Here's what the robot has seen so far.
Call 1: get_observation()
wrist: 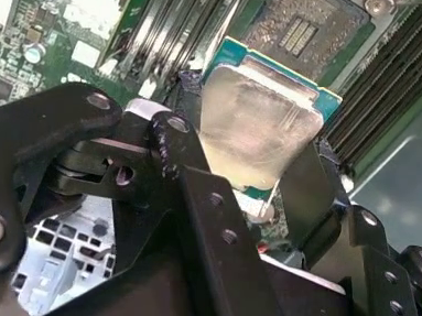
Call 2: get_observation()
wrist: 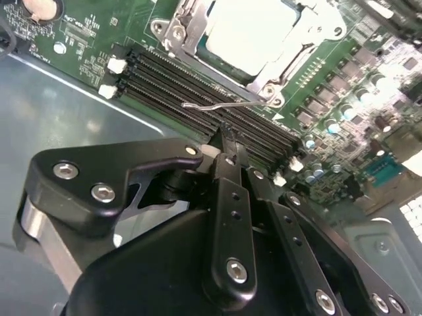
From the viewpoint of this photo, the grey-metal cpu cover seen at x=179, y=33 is 6.2 in away.
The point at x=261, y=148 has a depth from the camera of 8.3 in.
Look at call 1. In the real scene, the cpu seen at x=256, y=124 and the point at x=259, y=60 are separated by 0.8 in, point to point.
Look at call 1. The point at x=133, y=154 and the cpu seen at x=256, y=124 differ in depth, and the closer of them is the point at x=133, y=154.
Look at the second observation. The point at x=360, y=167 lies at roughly 8.7 in from the camera.
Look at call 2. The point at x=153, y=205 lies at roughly 4.0 in from the camera.
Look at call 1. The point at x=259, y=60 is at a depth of 5.4 in.
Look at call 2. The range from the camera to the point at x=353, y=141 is 8.0 in.
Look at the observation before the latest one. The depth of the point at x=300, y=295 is 3.3 in.
